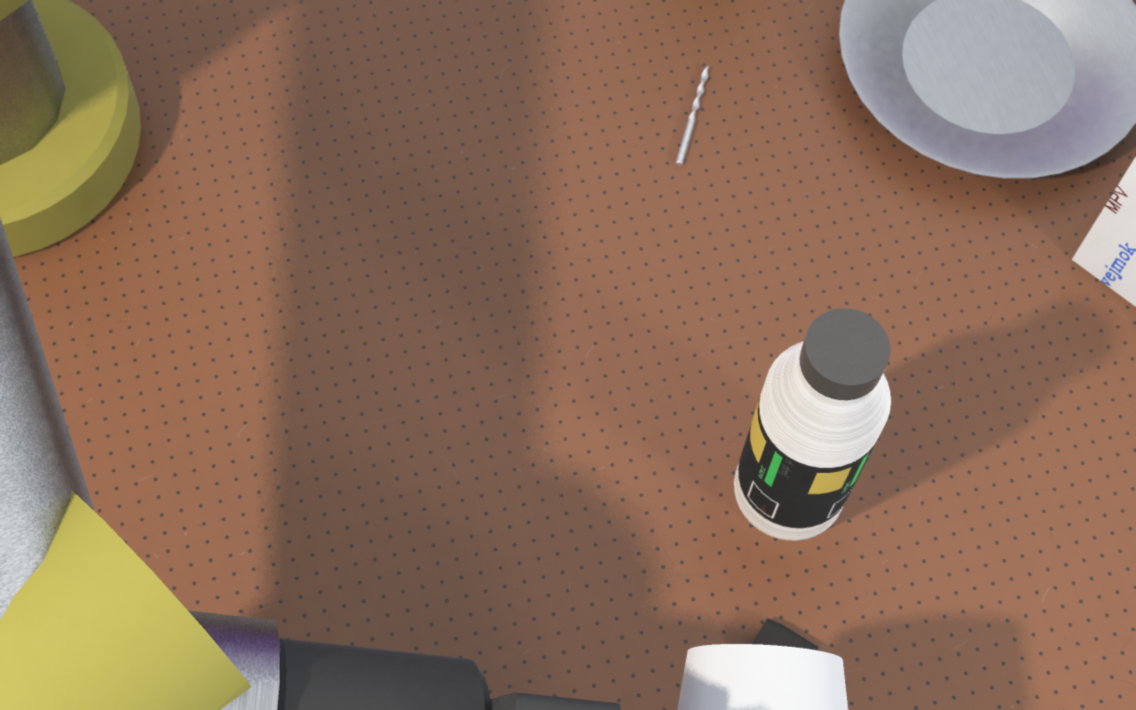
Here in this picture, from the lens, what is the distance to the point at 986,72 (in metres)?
0.797

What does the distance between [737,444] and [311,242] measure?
0.211m

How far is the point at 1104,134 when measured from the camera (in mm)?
770

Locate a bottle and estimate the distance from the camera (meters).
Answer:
[815, 426], 0.603 meters

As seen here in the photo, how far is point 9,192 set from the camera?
718mm

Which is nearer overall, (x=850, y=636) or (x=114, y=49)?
(x=850, y=636)

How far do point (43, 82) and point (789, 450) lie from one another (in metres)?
0.354

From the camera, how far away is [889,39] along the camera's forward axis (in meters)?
0.799

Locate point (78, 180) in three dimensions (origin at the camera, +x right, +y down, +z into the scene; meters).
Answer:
(-0.212, -0.076, 0.724)

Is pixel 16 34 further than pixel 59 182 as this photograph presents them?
No

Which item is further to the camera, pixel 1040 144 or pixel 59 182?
pixel 1040 144

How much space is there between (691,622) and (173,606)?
26.7 centimetres

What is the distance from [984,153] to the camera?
767 millimetres

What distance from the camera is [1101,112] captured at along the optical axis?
77.9cm

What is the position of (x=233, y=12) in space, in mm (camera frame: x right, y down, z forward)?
(-161, -165, 805)

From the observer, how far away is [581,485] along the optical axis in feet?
2.311

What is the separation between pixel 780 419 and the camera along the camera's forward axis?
612mm

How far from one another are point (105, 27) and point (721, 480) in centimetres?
36.7
